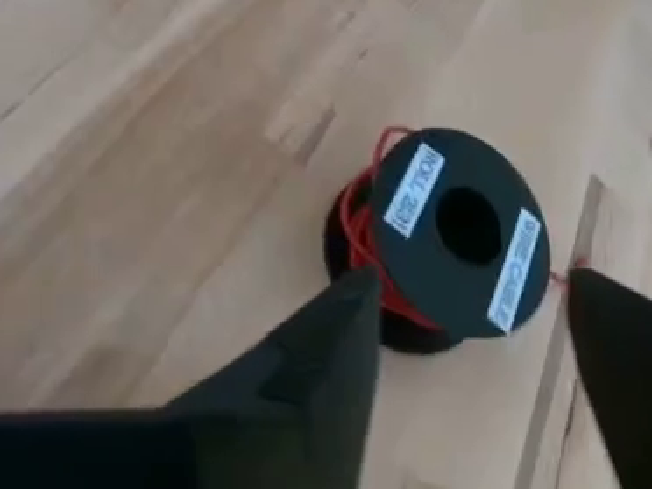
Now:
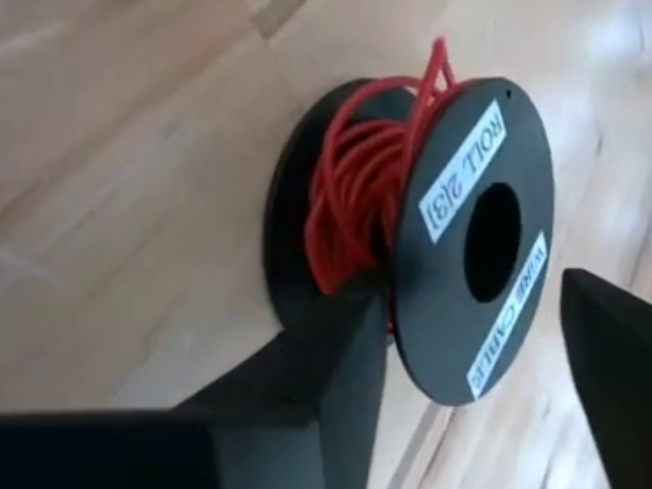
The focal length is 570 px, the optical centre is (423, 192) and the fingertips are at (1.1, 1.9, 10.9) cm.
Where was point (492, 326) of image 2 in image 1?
[498, 280]
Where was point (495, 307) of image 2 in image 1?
[495, 267]
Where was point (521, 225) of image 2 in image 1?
[494, 209]
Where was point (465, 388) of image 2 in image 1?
[490, 325]
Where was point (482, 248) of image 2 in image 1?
[461, 231]
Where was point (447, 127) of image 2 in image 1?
[389, 170]
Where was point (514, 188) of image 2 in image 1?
[473, 187]
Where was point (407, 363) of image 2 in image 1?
[418, 311]
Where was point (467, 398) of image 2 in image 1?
[495, 331]
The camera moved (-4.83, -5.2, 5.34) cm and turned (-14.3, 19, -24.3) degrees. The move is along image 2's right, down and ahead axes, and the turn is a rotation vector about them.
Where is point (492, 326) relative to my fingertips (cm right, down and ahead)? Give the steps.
Match in image 1: (498, 280)
Lens distortion: small
Without the rotation = (498, 280) rotated by (14.3, -19, 24.3) degrees = (299, 123)
Shift in y = 123 - 326 = -203 px
Pixels from centre = 123 - 192 = -69 px
Depth = (focal length · move down - pixels from centre · move ahead) / shift = (570 · (-5.2) - (-69) · 5.34) / (-203) = (-2964 - (-368.46)) / (-203) = -2595.54 / (-203) = 12.8 cm
Right of the camera = (x - centre x) · depth / focal length = (492 - 423) · 12.8 / 570 = 1.5 cm
Down from the camera = (y - centre y) · depth / focal length = (326 - 192) · 12.8 / 570 = 3.0 cm
Offset = (right, down, depth) - fingertips = (1.5, 3.0, 12.8) - (1.1, 1.9, 10.9) = (0.4, 1.1, 1.9) cm
Would closing now pinch that exact spot? maybe
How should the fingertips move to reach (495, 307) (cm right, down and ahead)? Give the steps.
Match in image 1: (495, 267)
Lens distortion: small
Without the rotation = (495, 267) rotated by (14.3, -19, 24.3) degrees = (301, 110)
Shift in y = 110 - 307 = -197 px
Pixels from centre = 110 - 192 = -82 px
Depth = (focal length · move down - pixels from centre · move ahead) / shift = (570 · (-5.2) - (-82) · 5.34) / (-197) = (-2964 - (-437.88)) / (-197) = -2526.12 / (-197) = 12.8 cm
Right of the camera = (x - centre x) · depth / focal length = (495 - 423) · 12.8 / 570 = 1.6 cm
Down from the camera = (y - centre y) · depth / focal length = (307 - 192) · 12.8 / 570 = 2.6 cm
Offset = (right, down, depth) - fingertips = (1.6, 2.6, 12.8) - (1.1, 1.9, 10.9) = (0.5, 0.7, 1.9) cm
Would closing now pinch that exact spot? no
